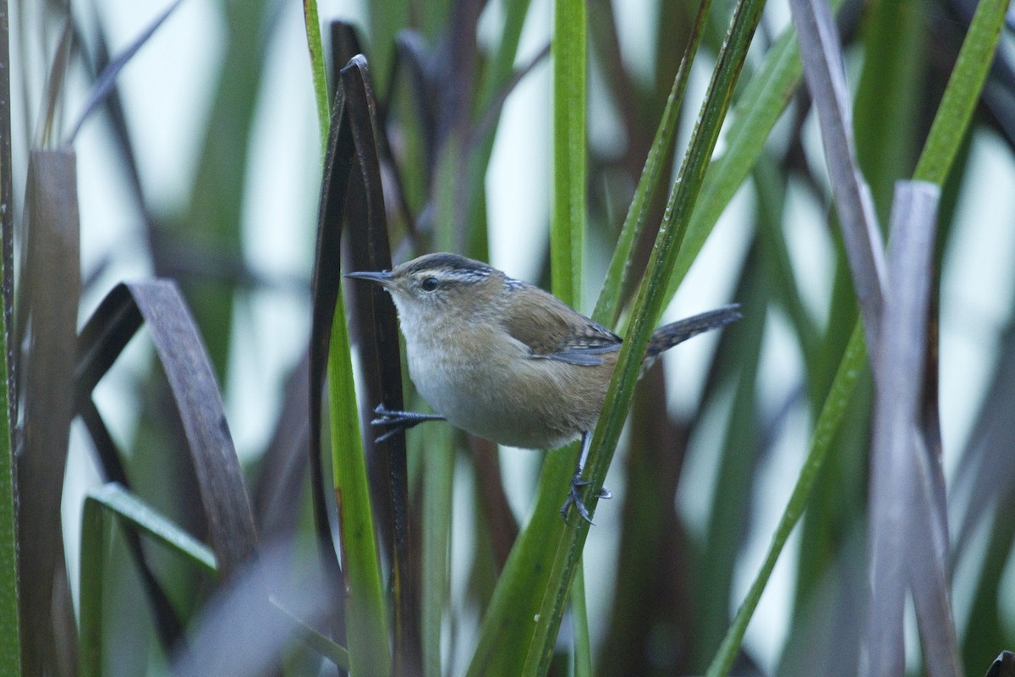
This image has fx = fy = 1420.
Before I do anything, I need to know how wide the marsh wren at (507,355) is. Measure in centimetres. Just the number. 4.5
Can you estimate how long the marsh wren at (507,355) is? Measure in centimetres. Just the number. 11.3
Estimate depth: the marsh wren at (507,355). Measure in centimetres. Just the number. 40.7
